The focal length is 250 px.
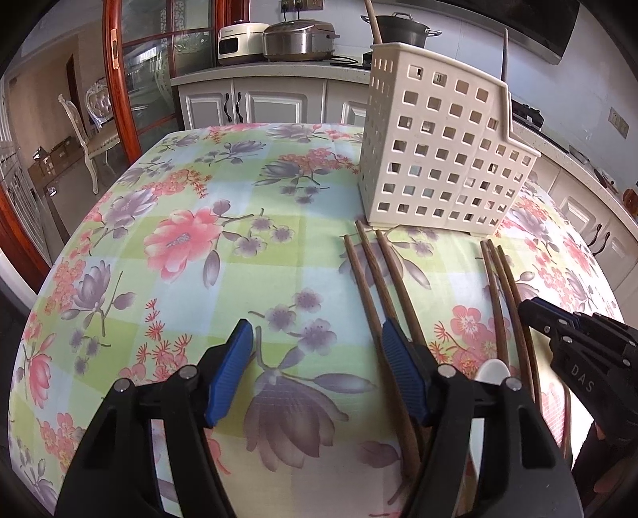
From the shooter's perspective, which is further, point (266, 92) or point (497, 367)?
point (266, 92)

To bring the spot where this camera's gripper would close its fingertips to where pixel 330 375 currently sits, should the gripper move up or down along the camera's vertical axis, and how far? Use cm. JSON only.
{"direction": "down", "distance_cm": 2.8}

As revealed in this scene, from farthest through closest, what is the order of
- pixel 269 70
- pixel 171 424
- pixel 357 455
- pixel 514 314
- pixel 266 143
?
1. pixel 269 70
2. pixel 266 143
3. pixel 514 314
4. pixel 357 455
5. pixel 171 424

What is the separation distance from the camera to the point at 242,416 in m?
0.106

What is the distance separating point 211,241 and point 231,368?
0.129 m

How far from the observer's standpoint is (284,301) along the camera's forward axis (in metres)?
0.155

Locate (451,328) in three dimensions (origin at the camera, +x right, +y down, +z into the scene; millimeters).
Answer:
(91, 45, 146)

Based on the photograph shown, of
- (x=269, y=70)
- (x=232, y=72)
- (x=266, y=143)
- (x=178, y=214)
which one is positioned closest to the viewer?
(x=178, y=214)

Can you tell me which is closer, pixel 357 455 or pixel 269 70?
pixel 357 455

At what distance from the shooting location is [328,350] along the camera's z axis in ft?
0.444

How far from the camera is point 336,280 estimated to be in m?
0.168

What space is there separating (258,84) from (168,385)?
2.965ft

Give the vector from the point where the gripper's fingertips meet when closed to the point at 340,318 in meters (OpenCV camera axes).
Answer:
(0.014, 0.000, 0.019)

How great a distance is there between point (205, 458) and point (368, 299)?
0.133 m

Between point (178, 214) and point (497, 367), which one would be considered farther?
point (178, 214)

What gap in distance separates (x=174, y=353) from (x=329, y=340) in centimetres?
9.6

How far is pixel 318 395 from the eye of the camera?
0.386ft

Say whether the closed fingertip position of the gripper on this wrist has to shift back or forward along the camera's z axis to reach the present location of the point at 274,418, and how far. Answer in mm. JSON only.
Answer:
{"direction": "back", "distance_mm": 23}

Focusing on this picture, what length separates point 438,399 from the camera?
0.062m

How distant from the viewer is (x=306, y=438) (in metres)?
0.102

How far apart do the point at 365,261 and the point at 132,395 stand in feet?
0.543

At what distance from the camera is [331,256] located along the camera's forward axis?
0.182 m

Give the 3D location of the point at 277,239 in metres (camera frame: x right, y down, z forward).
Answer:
(-0.032, -0.018, 0.191)

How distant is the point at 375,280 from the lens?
0.168 metres

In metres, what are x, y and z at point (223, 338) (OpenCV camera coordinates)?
(-0.057, 0.046, 0.135)

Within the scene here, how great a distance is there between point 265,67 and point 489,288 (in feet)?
2.758

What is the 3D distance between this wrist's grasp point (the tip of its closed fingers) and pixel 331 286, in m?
0.040
